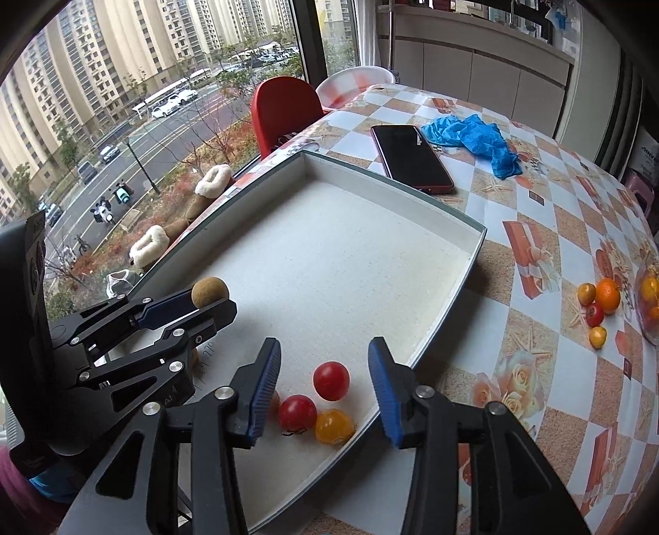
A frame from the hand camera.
What's the depth to the spot at pixel [270, 327], in inches? Round it.
Maybe 7 inches.
Say the depth of the spot at pixel [308, 155]. Report lengths in inches. Round it.
Somewhere near 10 inches.
please estimate depth for the spot at pixel [189, 395]
Report lengths in inches. Round it.
Around 4 inches.
